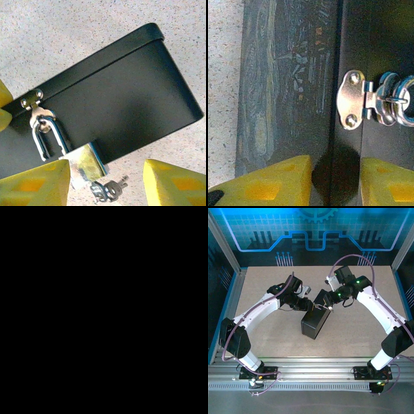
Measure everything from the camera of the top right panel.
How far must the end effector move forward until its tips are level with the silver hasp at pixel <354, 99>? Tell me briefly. About 0.6 centimetres, forward only.
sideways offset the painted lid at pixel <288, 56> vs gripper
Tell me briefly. For the painted lid at pixel <288, 56>: 2.5 centimetres left.
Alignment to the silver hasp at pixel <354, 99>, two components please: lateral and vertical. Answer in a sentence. Move 0.7 centimetres right and 2.9 centimetres up to align with the silver hasp at pixel <354, 99>.
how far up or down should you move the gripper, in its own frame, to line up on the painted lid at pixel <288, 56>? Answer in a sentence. Shift 3.2 centimetres up to line up.
